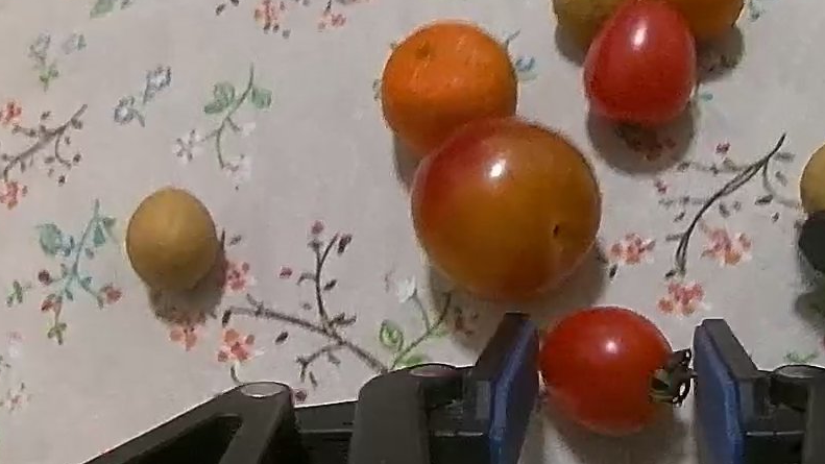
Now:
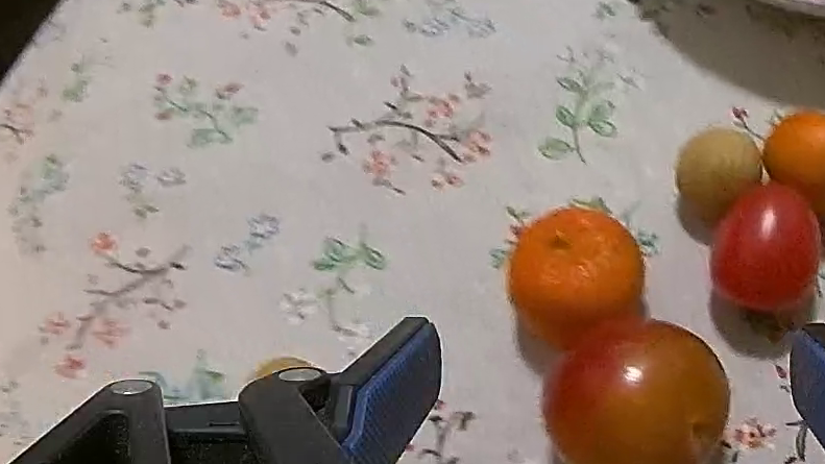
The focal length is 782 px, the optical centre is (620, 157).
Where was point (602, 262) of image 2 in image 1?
[469, 67]
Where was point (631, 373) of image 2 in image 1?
[492, 164]
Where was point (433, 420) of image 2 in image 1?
[312, 246]
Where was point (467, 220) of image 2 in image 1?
[350, 55]
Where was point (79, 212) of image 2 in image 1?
out of view
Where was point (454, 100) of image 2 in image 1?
out of view
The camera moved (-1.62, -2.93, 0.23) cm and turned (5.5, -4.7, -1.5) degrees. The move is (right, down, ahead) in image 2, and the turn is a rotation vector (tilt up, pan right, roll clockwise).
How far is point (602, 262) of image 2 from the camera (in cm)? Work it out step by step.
In image 1: (469, 67)
Lens distortion: small
With the camera's turn undone = (469, 67) rotated by (-5.5, 4.7, 1.5) degrees = (537, 140)
Disparity in y = 140 - 262 = -122 px
Pixels from centre = 140 - 157 = -17 px
Depth = (focal length · move down - pixels from centre · move ahead) / disparity = (782 · (-2.93) - (-17) · 0.23) / (-122) = (-2291.26 - (-3.91)) / (-122) = -2287.35 / (-122) = 18.7 cm
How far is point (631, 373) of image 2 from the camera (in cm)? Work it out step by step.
In image 1: (492, 164)
Lens distortion: small
With the camera's turn undone = (492, 164) rotated by (-5.5, 4.7, 1.5) degrees = (556, 236)
Disparity in y = 236 - 373 = -137 px
Pixels from centre = 236 - 157 = 79 px
Depth = (focal length · move down - pixels from centre · move ahead) / disparity = (782 · (-2.93) - 79 · 0.23) / (-137) = (-2291.26 - 18.17) / (-137) = -2309.43 / (-137) = 16.9 cm
